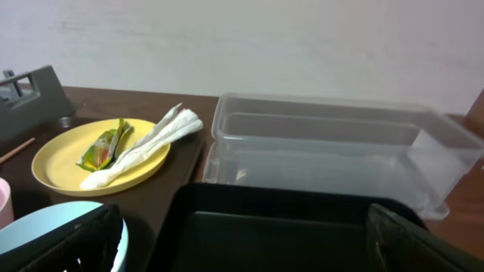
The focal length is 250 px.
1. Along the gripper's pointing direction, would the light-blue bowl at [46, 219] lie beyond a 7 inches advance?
No
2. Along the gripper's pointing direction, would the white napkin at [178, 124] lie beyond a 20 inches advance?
No
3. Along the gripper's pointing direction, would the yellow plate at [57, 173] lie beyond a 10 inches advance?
No
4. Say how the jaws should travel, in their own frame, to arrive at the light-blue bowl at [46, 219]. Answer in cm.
18.5 centimetres left, 9.9 centimetres down, 10.4 centimetres forward
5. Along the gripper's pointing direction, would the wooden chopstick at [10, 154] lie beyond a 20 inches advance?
No
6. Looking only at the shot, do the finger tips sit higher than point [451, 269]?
Yes
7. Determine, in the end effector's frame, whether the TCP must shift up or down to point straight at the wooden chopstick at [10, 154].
Down
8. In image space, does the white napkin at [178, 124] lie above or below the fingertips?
Above
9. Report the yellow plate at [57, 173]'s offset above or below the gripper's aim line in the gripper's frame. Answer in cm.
11.7 centimetres down
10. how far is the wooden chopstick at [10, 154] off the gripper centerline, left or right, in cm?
34.4 centimetres left
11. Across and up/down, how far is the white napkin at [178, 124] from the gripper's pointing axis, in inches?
4.0 inches left, 3.1 inches down
